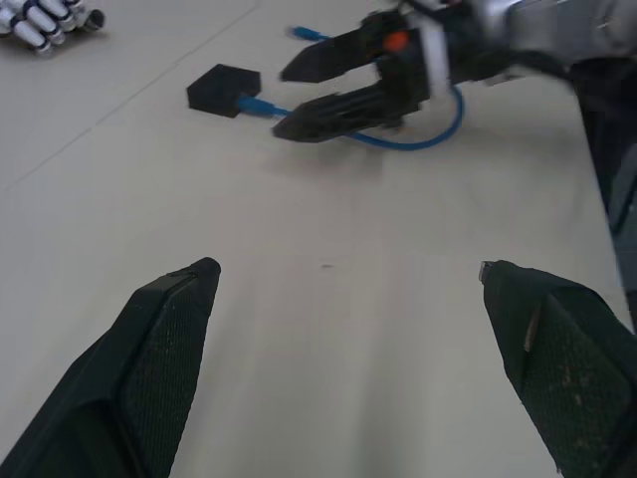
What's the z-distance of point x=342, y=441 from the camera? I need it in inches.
about 6.5in

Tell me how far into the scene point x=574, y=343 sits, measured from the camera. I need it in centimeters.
about 6.5cm

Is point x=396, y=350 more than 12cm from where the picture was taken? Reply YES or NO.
YES

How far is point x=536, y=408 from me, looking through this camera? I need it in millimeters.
about 76mm

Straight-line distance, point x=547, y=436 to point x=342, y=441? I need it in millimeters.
about 110mm

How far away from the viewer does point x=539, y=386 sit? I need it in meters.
about 0.074m

